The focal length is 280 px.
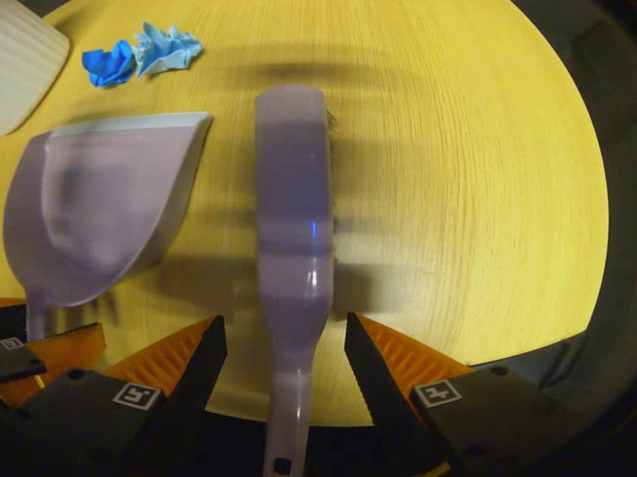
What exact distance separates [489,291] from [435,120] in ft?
0.465

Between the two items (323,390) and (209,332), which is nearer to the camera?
(209,332)

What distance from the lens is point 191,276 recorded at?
17.6cm

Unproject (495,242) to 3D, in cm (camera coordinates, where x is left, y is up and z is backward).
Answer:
(-12.7, -0.6, -16.6)

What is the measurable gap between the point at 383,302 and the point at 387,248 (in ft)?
0.130

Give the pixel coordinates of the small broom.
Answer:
[291,194]

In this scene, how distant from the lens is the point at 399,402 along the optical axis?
73 mm

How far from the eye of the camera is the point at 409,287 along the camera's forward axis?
0.169 meters

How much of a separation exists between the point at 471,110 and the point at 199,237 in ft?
0.749

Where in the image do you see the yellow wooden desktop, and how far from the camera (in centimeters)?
(465, 160), 16.4 centimeters

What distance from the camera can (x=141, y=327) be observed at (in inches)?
7.09

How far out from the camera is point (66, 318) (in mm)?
181

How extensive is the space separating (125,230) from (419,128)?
0.762ft

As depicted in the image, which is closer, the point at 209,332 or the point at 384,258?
the point at 209,332

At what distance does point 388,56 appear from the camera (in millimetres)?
162

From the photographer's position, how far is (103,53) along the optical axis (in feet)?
0.418

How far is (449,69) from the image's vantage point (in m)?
0.160

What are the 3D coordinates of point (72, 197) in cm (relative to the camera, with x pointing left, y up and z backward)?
(21.8, 3.8, -16.9)
